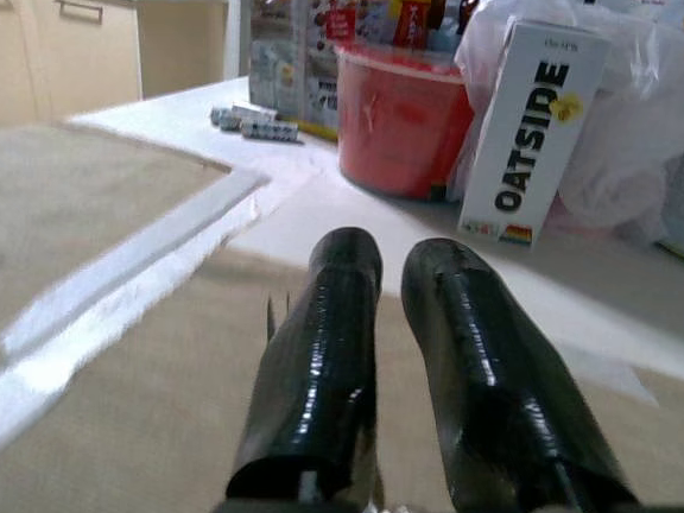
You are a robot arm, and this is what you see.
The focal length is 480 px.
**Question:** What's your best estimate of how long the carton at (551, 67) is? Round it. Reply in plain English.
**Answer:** About 0.11 m, I think.

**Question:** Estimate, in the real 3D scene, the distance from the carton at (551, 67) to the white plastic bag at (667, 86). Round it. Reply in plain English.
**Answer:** It comes to 0.05 m.

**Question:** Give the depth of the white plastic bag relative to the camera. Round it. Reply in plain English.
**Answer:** Looks like 0.22 m.

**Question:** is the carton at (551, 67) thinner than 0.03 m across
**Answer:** No.

